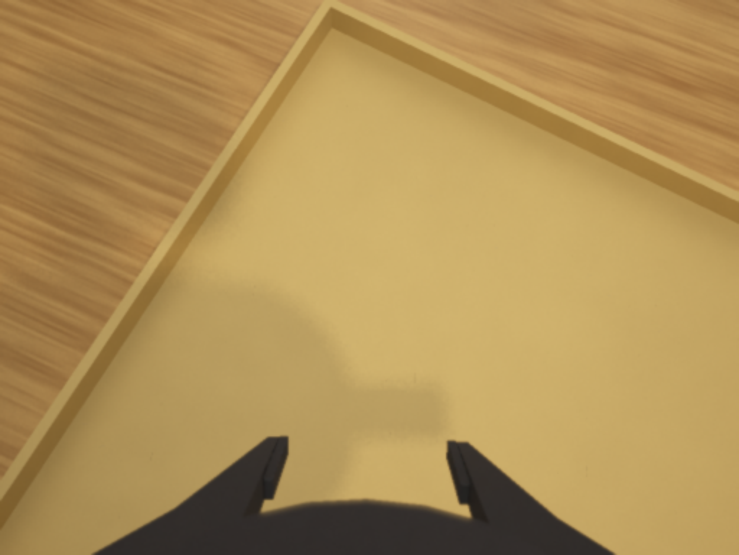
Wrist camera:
Operator: Does the spot at (469, 364) or the spot at (264, 54) sit farther from the camera?
Robot: the spot at (264, 54)
Operator: Does the spot at (71, 552) or the spot at (552, 122) sit farther from the camera?
Robot: the spot at (552, 122)
Operator: Does the tray seen at (413, 315) or the spot at (622, 74) sit farther from the camera?
Robot: the spot at (622, 74)
Operator: Does the spot at (697, 13) or the spot at (38, 289) sit farther from the camera?
Robot: the spot at (697, 13)
